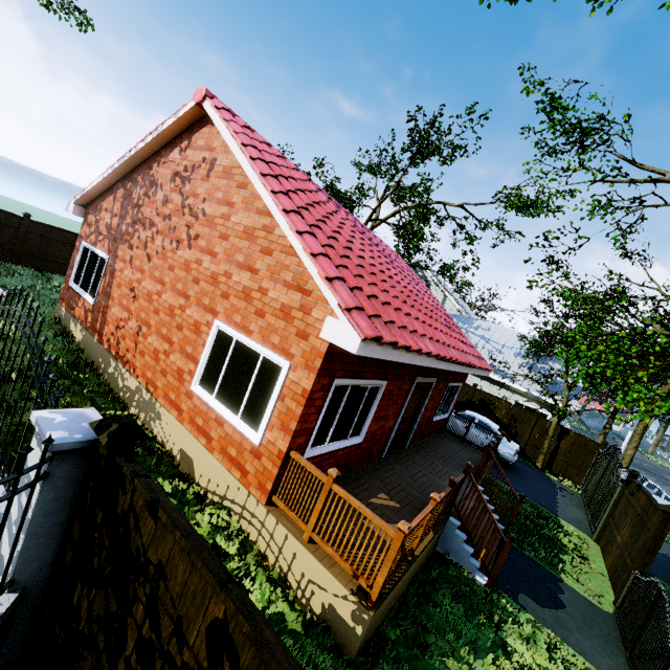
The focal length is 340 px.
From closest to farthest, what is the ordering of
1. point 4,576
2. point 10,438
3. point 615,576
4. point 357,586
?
point 4,576 → point 357,586 → point 10,438 → point 615,576

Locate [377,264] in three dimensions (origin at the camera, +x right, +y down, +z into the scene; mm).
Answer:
(1029, -1716, 8133)

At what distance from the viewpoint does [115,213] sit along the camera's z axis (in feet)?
29.7

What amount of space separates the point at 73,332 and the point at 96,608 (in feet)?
30.7

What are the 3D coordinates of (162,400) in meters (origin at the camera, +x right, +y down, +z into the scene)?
(-3.47, 1.32, 6.76)

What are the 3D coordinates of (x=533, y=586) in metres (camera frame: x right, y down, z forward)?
(4.17, 5.30, 7.05)

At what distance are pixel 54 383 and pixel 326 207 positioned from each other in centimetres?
706

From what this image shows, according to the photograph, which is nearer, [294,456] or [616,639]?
[294,456]

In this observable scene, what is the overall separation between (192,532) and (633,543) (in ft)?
36.0

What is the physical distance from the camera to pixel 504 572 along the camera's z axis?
712cm

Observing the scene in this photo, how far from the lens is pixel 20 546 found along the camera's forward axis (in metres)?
2.50

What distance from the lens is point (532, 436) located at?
17.7 m

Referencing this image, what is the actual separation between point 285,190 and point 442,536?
7489mm

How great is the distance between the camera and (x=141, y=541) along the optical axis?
2201mm

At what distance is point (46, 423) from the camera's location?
8.25ft

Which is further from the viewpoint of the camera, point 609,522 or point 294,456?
point 609,522

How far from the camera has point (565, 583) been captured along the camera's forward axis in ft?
25.3

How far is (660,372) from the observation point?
865 centimetres

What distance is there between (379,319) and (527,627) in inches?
236

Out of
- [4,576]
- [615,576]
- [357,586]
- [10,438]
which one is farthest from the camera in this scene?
[615,576]

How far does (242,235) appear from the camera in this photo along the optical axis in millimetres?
6090

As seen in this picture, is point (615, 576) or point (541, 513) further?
point (541, 513)

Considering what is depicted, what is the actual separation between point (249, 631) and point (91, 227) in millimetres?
11500
